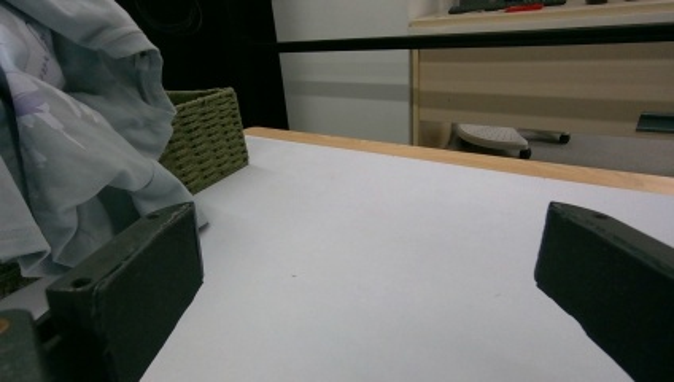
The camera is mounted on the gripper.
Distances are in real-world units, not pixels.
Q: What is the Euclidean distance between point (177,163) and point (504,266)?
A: 389 millimeters
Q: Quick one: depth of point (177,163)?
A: 440 millimeters
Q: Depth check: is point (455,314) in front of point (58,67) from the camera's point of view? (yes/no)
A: Yes
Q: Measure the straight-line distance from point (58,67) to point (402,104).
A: 1379 millimeters
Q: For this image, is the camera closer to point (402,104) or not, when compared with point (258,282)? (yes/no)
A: No
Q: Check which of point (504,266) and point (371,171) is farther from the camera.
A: Point (371,171)
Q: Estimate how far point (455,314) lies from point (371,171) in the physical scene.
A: 258 millimeters
